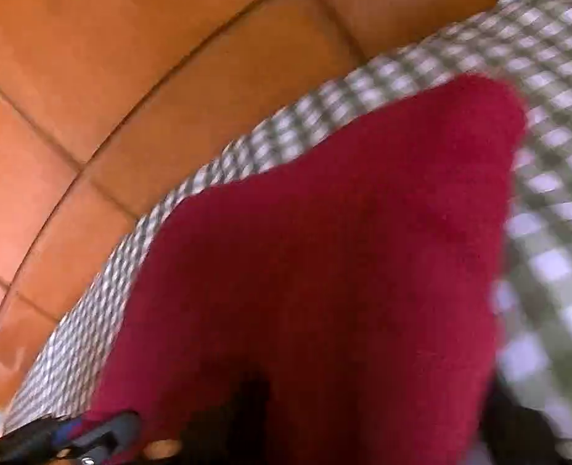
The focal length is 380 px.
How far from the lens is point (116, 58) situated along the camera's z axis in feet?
1.396

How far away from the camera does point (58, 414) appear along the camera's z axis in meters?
0.462

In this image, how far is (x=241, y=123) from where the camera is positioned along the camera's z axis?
49.8cm

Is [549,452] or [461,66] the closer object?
[549,452]

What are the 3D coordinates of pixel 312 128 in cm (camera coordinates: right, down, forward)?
(2.3, -10.1, 36.2)

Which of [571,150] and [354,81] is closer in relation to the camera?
[571,150]

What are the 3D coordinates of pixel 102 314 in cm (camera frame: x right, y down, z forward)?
(-26.9, 10.6, 49.7)

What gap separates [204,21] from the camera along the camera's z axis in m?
0.405

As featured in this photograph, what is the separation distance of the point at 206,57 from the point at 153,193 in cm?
22.0

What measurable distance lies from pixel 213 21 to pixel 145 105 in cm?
14.1

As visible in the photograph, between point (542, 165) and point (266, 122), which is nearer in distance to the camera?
point (542, 165)

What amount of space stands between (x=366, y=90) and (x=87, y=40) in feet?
1.200

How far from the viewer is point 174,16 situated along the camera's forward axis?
1.307 feet

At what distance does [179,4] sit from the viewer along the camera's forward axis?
0.388 m

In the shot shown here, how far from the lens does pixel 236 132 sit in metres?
0.505

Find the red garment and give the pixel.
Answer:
[318, 300]

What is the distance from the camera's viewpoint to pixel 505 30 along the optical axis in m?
0.282

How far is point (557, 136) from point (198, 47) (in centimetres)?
40.4
